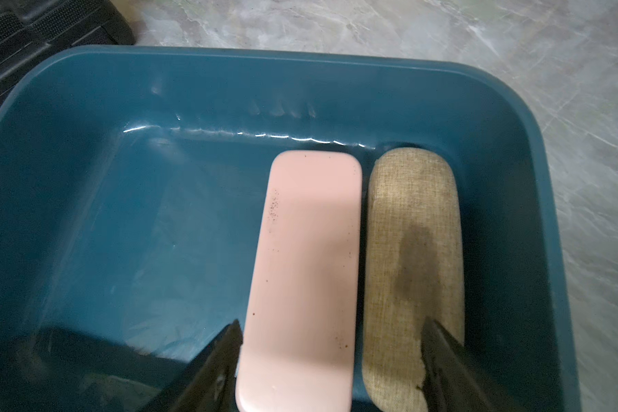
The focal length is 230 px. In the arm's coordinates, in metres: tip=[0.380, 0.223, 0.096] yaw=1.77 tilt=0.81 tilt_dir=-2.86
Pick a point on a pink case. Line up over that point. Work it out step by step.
Pink case: at (296, 369)
Going straight down, the gripper lands at: (333, 324)
Offset right in the image ≈ -0.022 m
Offset up in the image ≈ -0.024 m
Image right, in the arm's axes = (cos(yaw), sin(yaw)) = (cos(1.77), sin(1.77)) = (-0.198, 0.980)
Image up, in the arm's axes = (-sin(yaw), cos(yaw)) = (-0.980, -0.198)
Move = offset right * image right + offset up * image up = -0.022 * (-0.198, 0.980) + (-0.024) * (-0.980, -0.198) = (0.028, -0.017) m
Goal = tip + move = (0.380, 0.223) + (0.028, -0.017) = (0.408, 0.206) m
Distance to move = sqrt(0.028^2 + (-0.017)^2) = 0.033 m
Lined up to begin with (within 0.02 m)? 0.033 >= 0.02, so no
